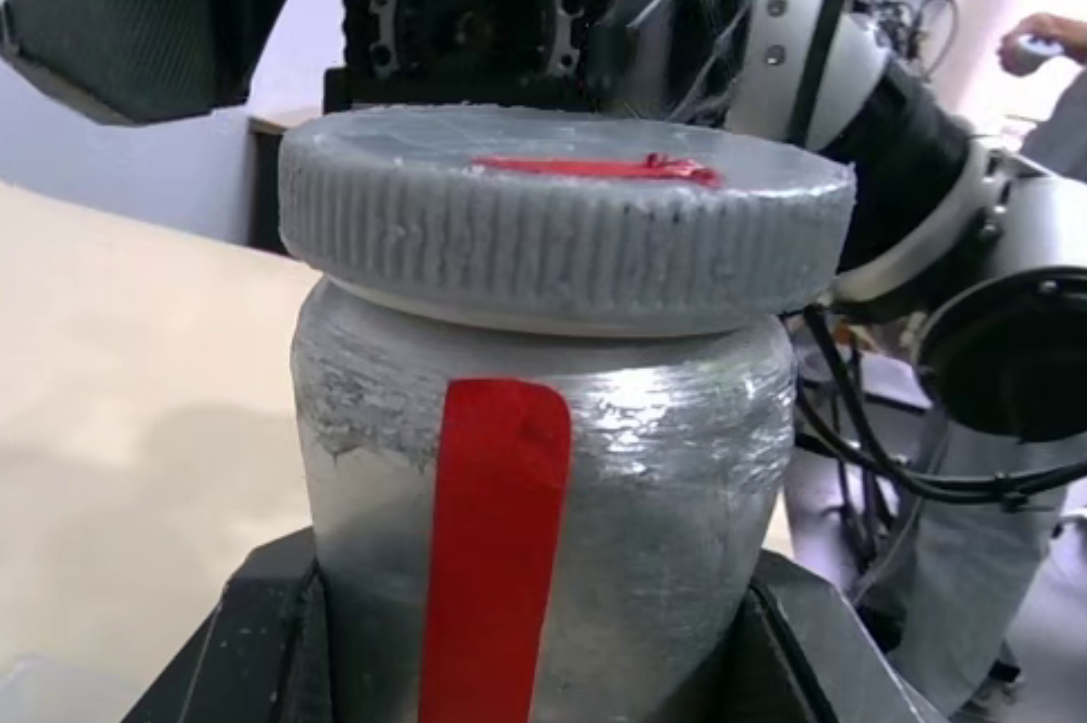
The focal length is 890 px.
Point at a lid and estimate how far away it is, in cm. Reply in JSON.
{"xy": [567, 207], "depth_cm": 5.9}
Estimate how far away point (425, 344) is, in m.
0.065
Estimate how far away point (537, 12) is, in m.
0.153
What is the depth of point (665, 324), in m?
0.062
